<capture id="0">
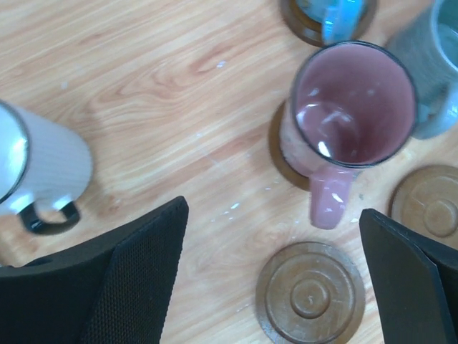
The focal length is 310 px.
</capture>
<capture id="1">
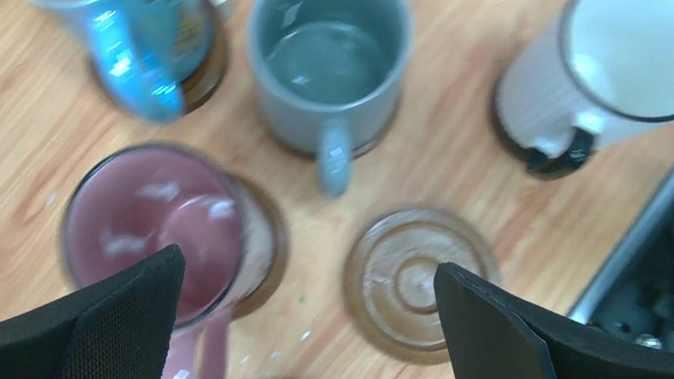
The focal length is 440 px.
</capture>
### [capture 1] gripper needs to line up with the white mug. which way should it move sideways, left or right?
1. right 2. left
1

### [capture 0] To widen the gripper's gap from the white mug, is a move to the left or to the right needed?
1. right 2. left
1

